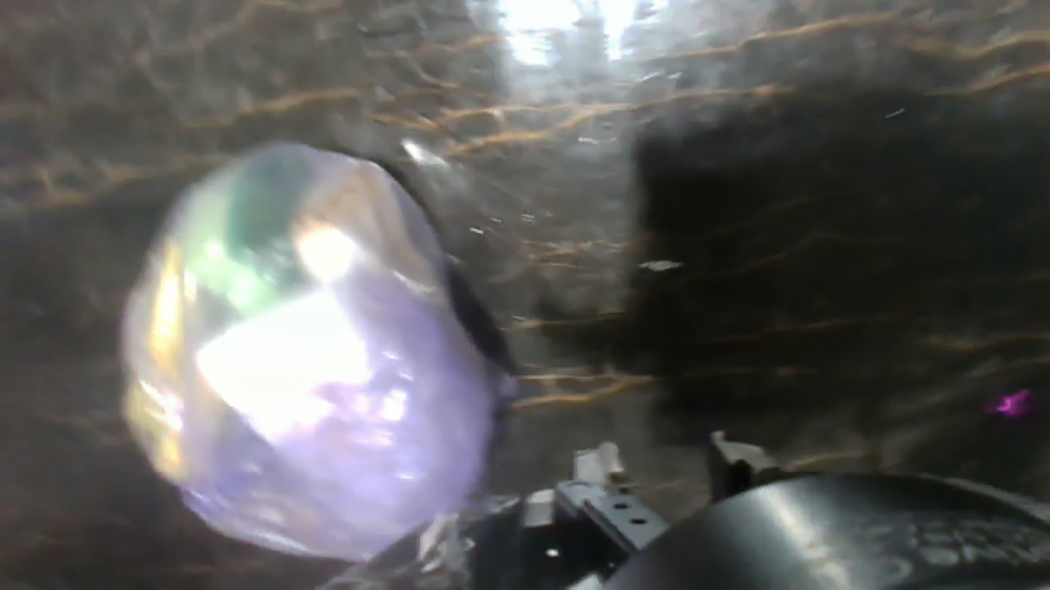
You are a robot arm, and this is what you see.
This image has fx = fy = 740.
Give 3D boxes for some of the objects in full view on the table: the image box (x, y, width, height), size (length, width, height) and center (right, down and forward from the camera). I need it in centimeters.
- clear plastic bag: [123, 144, 386, 418], [17.2, 14.7, 12.2], [-10.1, 2.7, 36.0] cm

